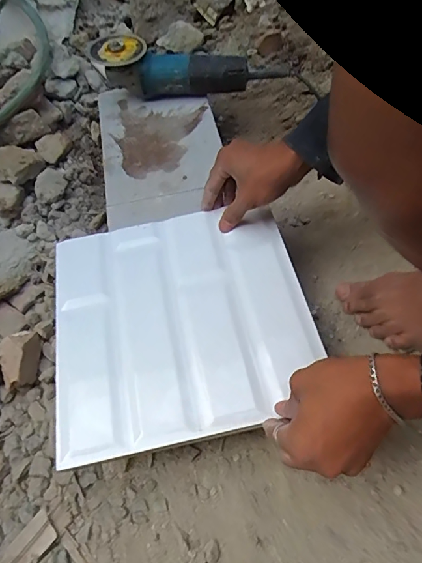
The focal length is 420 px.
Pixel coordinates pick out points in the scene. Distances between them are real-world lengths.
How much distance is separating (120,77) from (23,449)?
0.609m

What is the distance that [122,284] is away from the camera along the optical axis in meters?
0.545

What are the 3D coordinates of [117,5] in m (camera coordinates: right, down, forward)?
(-0.219, -0.648, 0.997)

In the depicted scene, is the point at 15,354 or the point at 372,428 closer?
the point at 372,428

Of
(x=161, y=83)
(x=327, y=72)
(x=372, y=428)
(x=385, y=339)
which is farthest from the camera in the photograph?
(x=327, y=72)

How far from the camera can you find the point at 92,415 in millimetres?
453

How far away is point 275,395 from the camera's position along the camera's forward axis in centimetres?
44.9

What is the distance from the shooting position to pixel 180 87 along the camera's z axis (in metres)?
0.737

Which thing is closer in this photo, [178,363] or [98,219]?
[178,363]

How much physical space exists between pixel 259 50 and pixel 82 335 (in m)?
0.695

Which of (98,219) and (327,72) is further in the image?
(327,72)

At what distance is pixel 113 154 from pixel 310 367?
1.631ft

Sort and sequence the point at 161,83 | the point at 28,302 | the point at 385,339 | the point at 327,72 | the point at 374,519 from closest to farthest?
the point at 374,519 < the point at 385,339 < the point at 28,302 < the point at 161,83 < the point at 327,72

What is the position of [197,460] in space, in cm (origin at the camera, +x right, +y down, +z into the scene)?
(-1.6, 21.3, 50.5)

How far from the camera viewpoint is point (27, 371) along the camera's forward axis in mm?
575

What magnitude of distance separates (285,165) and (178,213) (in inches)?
7.32

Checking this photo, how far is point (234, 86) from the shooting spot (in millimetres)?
742

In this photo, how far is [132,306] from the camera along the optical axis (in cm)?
52.4

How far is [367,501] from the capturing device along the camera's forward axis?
438 mm

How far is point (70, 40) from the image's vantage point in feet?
2.943

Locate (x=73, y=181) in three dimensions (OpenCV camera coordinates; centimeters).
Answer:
(-23.6, -17.2, 72.9)

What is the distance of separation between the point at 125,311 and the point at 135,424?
5.46 inches

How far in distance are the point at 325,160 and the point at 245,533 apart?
41.1 cm
